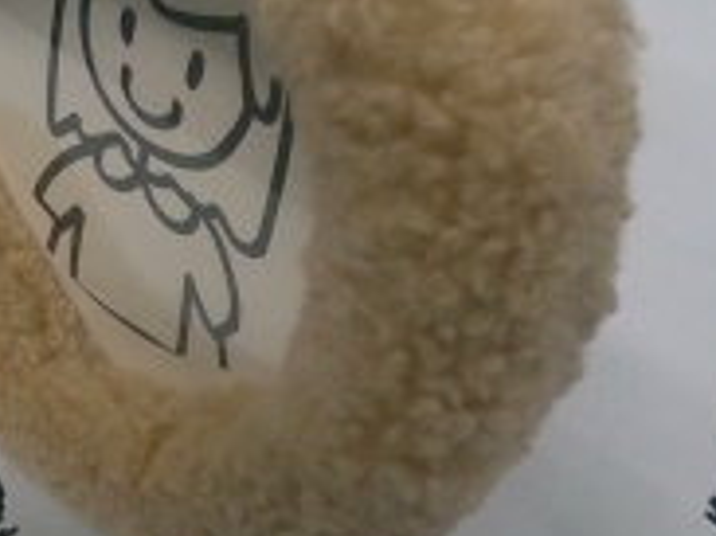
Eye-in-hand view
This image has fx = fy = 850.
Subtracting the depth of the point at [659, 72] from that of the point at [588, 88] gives -182mm.
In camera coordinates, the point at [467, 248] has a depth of 76mm.
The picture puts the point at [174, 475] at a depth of 117mm.
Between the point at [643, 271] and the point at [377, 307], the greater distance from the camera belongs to the point at [643, 271].
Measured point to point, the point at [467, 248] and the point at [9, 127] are 94mm apart.
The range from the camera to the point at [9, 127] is 138mm.
